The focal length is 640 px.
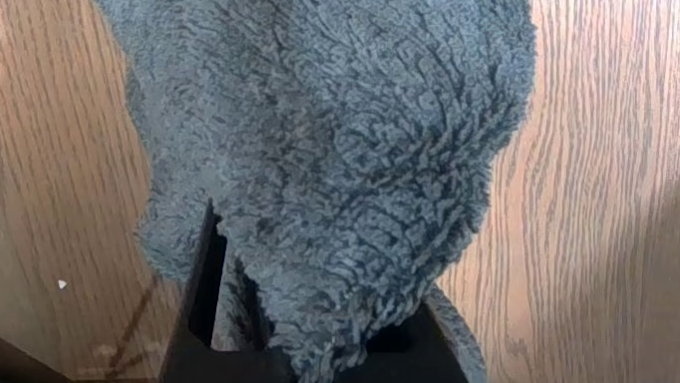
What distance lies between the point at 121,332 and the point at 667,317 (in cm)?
47.4

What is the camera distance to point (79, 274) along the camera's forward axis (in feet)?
1.637

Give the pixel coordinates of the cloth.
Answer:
(310,63)

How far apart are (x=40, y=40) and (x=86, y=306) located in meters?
0.223

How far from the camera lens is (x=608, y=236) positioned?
1.856 ft

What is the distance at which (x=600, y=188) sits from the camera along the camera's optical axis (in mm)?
543

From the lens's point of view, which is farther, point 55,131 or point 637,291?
point 637,291

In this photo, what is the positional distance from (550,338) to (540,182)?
6.17 inches

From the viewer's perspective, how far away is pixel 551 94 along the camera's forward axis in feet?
1.631

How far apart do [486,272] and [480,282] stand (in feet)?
0.035

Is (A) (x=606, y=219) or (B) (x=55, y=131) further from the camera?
(A) (x=606, y=219)

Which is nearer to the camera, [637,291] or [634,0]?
[634,0]

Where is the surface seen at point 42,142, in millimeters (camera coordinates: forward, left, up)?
(448, 220, 36)

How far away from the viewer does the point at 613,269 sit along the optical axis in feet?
1.908

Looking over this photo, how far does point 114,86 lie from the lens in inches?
17.34

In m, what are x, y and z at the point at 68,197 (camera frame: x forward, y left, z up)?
(0.470, 0.209, -0.006)

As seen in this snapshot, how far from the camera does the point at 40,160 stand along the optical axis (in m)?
0.454

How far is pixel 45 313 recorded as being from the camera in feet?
1.672
